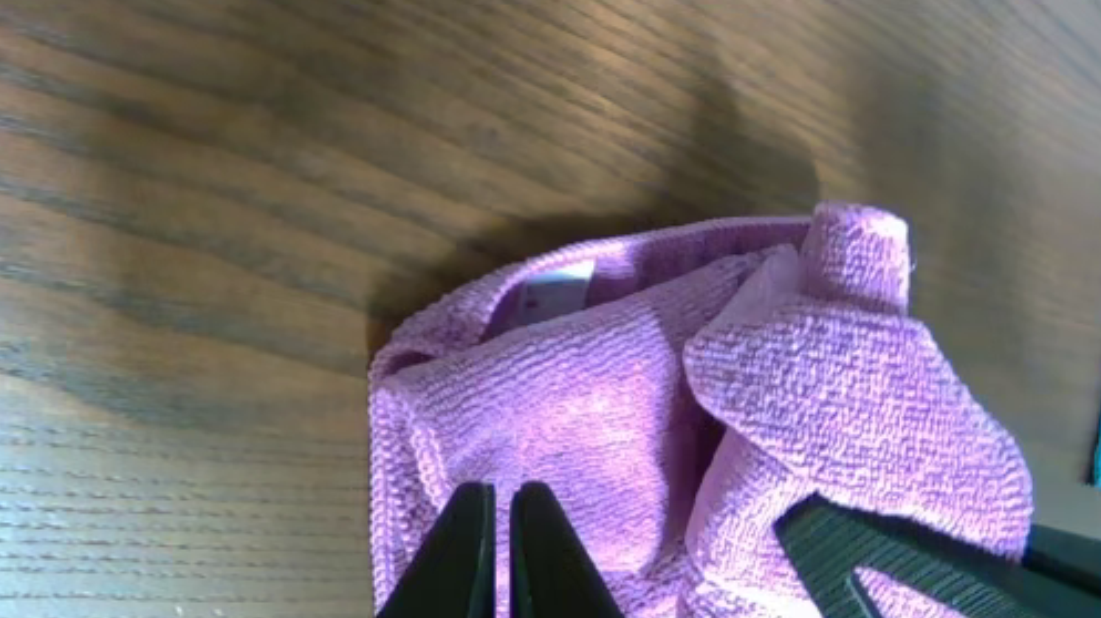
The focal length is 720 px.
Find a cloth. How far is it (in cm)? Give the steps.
Position in the image: (736, 386)
Edge pixels: (370, 495), (980, 409)
Apparent size = √((980 - 370)² + (495 - 409)²) = 616 px
Real size ≈ 12.4 cm
Depth = focal length × real size / apparent size = 720 × 12.4 / 616 = 14.5 cm
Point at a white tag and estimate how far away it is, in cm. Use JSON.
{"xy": [552, 291], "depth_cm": 18.4}
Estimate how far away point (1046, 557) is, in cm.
13.9
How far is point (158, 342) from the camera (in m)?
0.15
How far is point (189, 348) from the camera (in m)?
0.15
